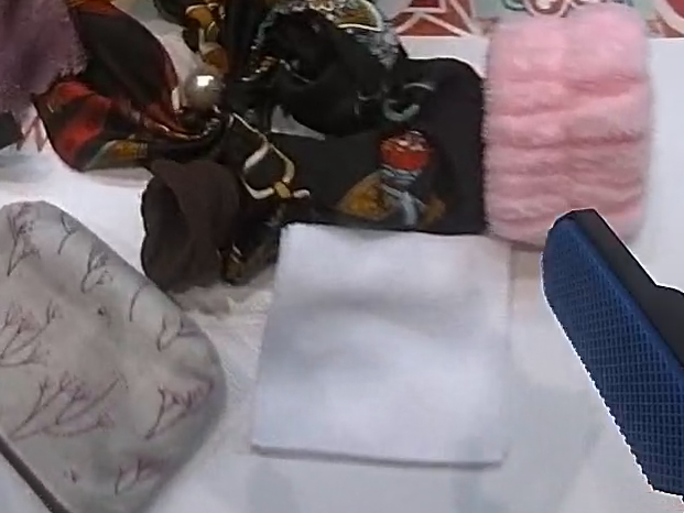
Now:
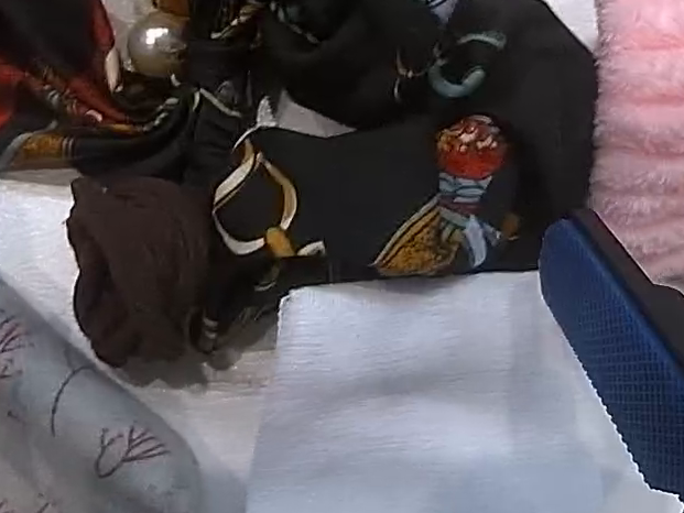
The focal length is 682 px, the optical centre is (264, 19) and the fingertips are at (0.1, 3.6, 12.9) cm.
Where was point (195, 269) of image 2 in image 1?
[230, 213]
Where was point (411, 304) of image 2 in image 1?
[365, 243]
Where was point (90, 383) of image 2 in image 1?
[155, 292]
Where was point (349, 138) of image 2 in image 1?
[326, 140]
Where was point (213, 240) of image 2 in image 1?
[241, 193]
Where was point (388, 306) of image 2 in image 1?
[350, 242]
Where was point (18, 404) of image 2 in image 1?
[107, 302]
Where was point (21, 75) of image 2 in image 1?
[112, 101]
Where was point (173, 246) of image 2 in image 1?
[218, 198]
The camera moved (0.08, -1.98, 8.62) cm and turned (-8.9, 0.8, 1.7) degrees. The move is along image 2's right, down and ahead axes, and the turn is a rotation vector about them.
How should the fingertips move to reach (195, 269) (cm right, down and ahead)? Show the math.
Same point in image 1: (230, 213)
Lens distortion: small
With the camera's turn undone = (230, 213) rotated by (8.9, -0.8, -1.7) degrees = (226, 104)
Disparity in y = 104 - 269 = -165 px
Pixels from centre = 104 - 19 = 85 px
Depth = (focal length * move down - pixels from centre * move ahead) / disparity = (682 * (-1.98) - 85 * 8.62) / (-165) = (-1350.36 - 732.7) / (-165) = -2083.06 / (-165) = 12.6 cm
Right of the camera: about -1.3 cm
Down from the camera: about 4.9 cm
From the fingertips = (right, down, depth) - fingertips = (-1.3, 4.9, 12.6) - (0.1, 3.6, 12.9) = (-1.4, 1.3, -0.3) cm
If I closed now, would that point be between the fingertips? maybe
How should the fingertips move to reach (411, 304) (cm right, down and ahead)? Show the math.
Same point in image 1: (365, 243)
Lens distortion: noticeable, but triangulation still works here
With the camera's turn undone = (365, 243) rotated by (8.9, -0.8, -1.7) degrees = (357, 127)
Disparity in y = 127 - 304 = -177 px
Pixels from centre = 127 - 19 = 108 px
Depth = (focal length * move down - pixels from centre * move ahead) / disparity = (682 * (-1.98) - 108 * 8.62) / (-177) = (-1350.36 - 930.96) / (-177) = -2281.32 / (-177) = 12.9 cm
Right of the camera: about 3.0 cm
Down from the camera: about 5.9 cm
From the fingertips = (right, down, depth) - fingertips = (3.0, 5.9, 12.9) - (0.1, 3.6, 12.9) = (2.9, 2.3, 0.0) cm
If I closed now, would that point be between the fingertips? no
